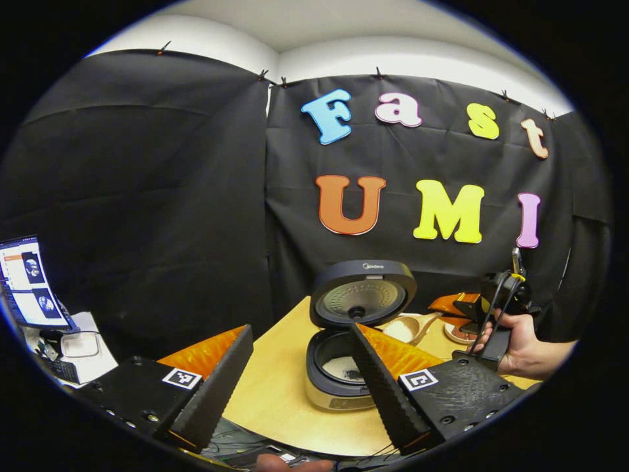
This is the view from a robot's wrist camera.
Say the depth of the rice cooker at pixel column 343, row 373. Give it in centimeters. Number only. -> 41.1
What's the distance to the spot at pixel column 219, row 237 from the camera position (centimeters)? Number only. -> 82.9
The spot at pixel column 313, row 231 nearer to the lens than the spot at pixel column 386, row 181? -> nope
